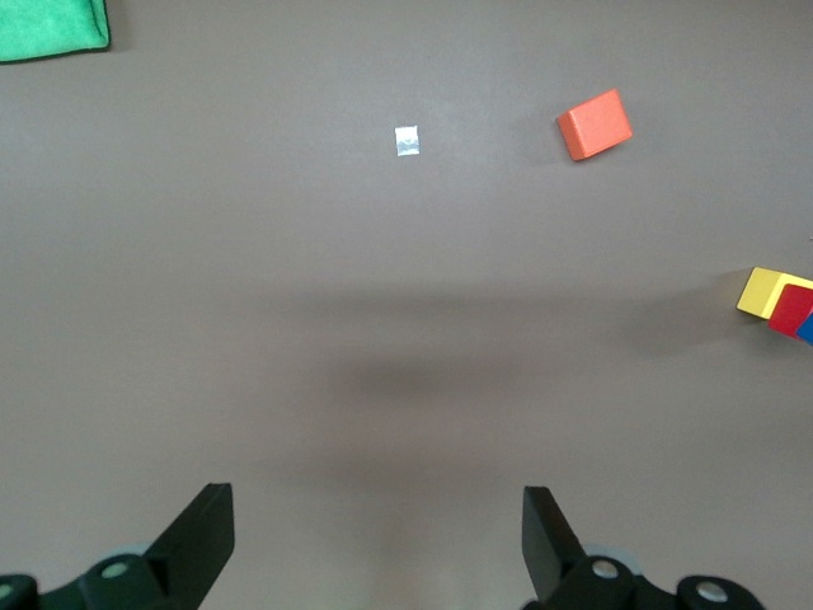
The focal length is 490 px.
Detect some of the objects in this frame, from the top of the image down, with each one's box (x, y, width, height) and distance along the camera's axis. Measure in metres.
1. orange block: [558, 89, 75, 71], 0.474 m
2. silver square sticker: [395, 126, 24, 30], 0.535 m
3. yellow block: [737, 267, 76, 52], 0.526 m

